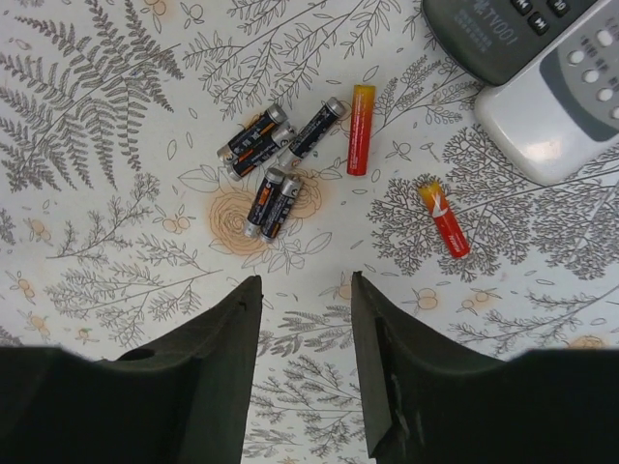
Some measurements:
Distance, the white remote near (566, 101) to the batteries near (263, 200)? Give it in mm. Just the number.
145

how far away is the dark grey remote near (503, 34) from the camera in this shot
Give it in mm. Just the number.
142

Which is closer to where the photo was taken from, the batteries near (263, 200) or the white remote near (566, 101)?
white remote

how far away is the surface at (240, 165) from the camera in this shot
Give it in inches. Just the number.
8.0

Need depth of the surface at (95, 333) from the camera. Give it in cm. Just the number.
29.8

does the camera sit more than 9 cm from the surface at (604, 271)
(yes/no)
Yes.

